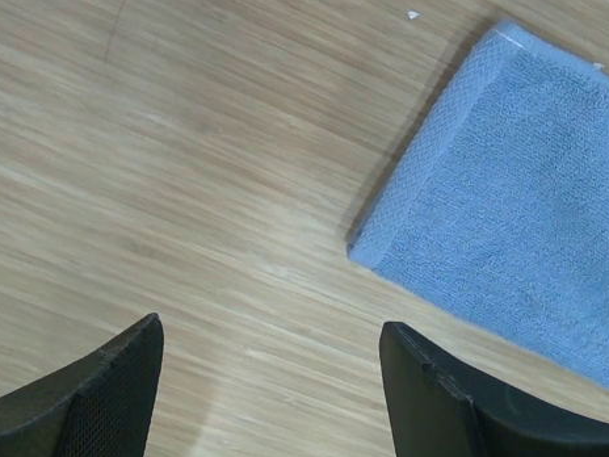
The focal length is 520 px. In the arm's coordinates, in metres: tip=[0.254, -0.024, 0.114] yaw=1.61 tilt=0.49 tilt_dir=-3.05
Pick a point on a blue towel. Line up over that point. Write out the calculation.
Blue towel: pixel (563, 222)
Spot straight below the gripper: (284, 218)
Error right in the image ≈ 0.132 m
Error up in the image ≈ 0.002 m
Image right, in the arm's axes = (cos(yaw), sin(yaw)) = (cos(1.61), sin(1.61)) = (-0.039, 0.999)
Image up, in the arm's axes = (-sin(yaw), cos(yaw)) = (-0.999, -0.039)
Move = error right × image right + error up × image up = 0.132 × (-0.039, 0.999) + 0.002 × (-0.999, -0.039) = (-0.007, 0.132) m
Goal = tip + move = (0.254, -0.024) + (-0.007, 0.132) = (0.247, 0.108) m
Length of the move = √((-0.007)² + 0.132²) = 0.132 m
Already lined up (within 0.02 m)? 0.132 ≥ 0.02, so no
